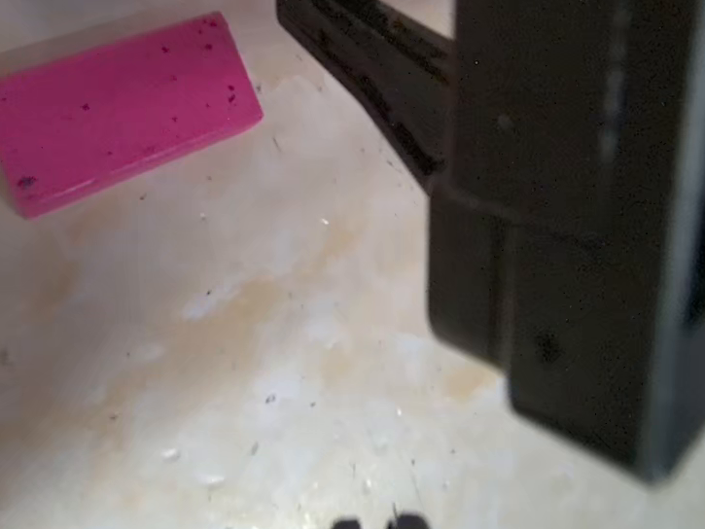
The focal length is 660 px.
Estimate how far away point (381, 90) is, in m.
0.112
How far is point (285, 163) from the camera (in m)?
0.186
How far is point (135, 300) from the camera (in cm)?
16.4
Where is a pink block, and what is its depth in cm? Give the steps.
Location: (107, 112)
Edges: (93, 49), (143, 171)
Apparent size = √((143 - 93)² + (171 - 49)²) = 132 px
Real size ≈ 2.9 cm
Distance from the camera = focal length · real size / apparent size = 660 · 2.9 / 132 = 14.5 cm
